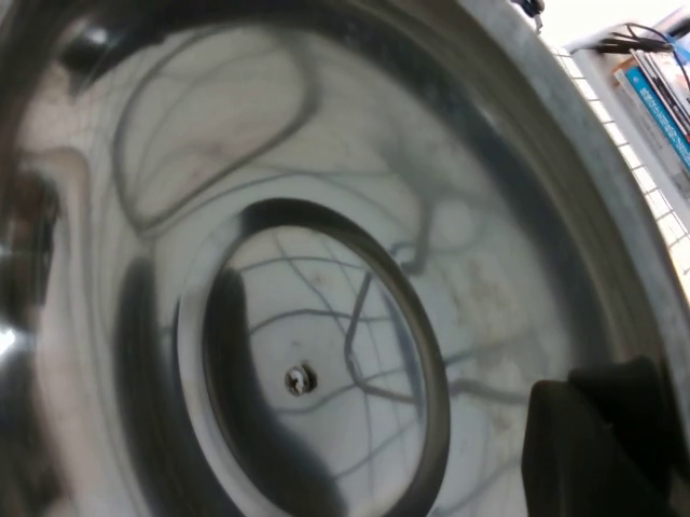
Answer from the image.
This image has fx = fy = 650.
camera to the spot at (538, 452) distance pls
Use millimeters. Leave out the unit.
104
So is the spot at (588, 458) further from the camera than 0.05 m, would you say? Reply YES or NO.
YES
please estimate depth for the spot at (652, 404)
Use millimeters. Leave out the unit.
100
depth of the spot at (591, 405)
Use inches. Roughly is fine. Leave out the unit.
4
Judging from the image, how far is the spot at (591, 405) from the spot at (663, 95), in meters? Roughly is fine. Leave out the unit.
1.18
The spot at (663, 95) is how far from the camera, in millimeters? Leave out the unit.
1115
